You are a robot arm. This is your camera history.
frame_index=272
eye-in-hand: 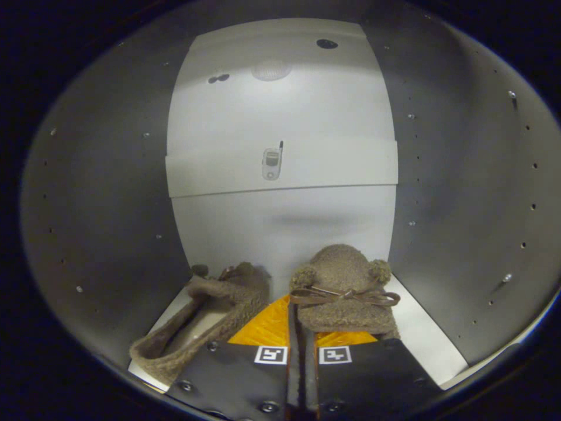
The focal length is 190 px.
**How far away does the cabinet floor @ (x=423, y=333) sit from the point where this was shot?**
It's 12.2 cm away.

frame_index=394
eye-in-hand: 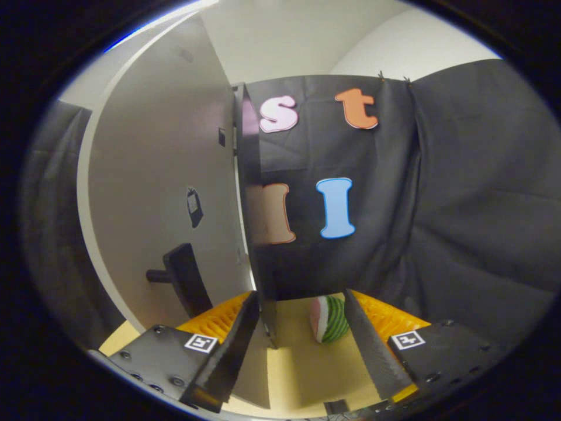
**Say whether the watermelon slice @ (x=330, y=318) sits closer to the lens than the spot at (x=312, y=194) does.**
Yes.

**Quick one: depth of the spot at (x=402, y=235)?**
Roughly 83.5 cm from the viewpoint.

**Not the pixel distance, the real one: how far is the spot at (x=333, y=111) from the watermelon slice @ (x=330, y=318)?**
~102.9 cm

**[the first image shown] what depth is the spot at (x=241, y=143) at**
It's roughly 24.3 cm from the lens.

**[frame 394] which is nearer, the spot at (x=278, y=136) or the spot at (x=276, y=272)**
The spot at (x=278, y=136) sits closer.

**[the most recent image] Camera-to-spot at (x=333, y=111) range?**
The spot at (x=333, y=111) sits about 78.0 cm away.

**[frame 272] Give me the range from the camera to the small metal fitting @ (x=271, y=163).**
Depth: 24.6 cm.

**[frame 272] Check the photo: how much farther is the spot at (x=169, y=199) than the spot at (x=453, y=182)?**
The spot at (x=169, y=199) is farther by 13.6 cm.

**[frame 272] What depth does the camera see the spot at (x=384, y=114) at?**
Roughly 22.0 cm from the viewpoint.

